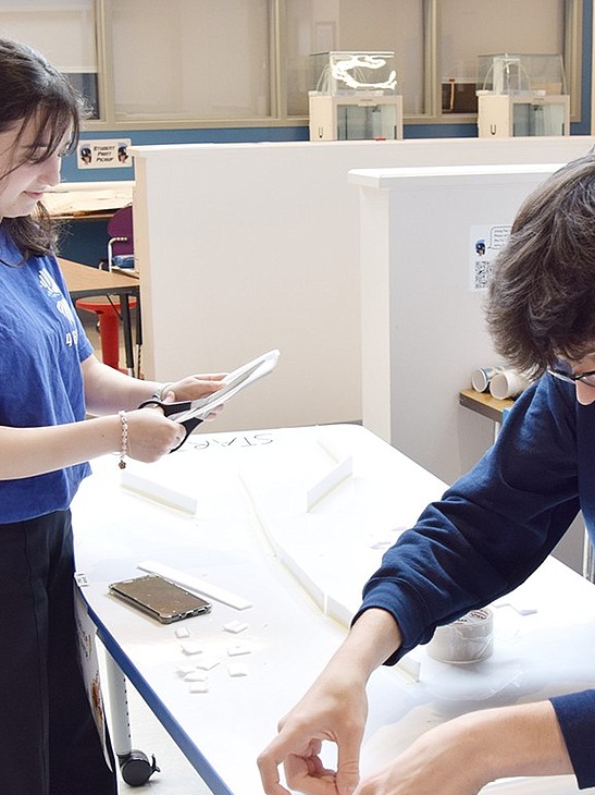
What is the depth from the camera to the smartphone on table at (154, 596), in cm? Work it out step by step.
Edges: (109, 586), (211, 608)
Physical span parallel to the image plane ≈ 13.9 cm
Apparent span = √((211 - 109)² + (608 - 586)²) = 104 px
Focal length ≈ 1290 px
Distance from the camera = focal length × physical span / apparent span = 1290 × 13.9 / 104 = 172.4 cm
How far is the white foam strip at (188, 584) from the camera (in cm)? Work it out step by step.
Edges: (139, 563), (248, 608)
Physical span parallel to the image plane ≈ 16.3 cm
Apparent span = √((248 - 139)² + (608 - 563)²) = 118 px
Distance from the camera = focal length × physical span / apparent span = 1290 × 16.3 / 118 = 178.2 cm
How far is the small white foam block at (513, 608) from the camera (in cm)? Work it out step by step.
Edges: (493, 605), (538, 610)
Physical span parallel to the image plane ≈ 5.9 cm
Apparent span = √((538 - 493)² + (610 - 605)²) = 45 px
Distance from the camera = focal length × physical span / apparent span = 1290 × 5.9 / 45 = 169.1 cm
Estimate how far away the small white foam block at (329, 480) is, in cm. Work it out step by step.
Edges: (306, 506), (352, 462)
Physical span parallel to the image plane ≈ 10.9 cm
Apparent span = √((352 - 306)² + (506 - 462)²) = 64 px
Distance from the camera = focal length × physical span / apparent span = 1290 × 10.9 / 64 = 219.7 cm
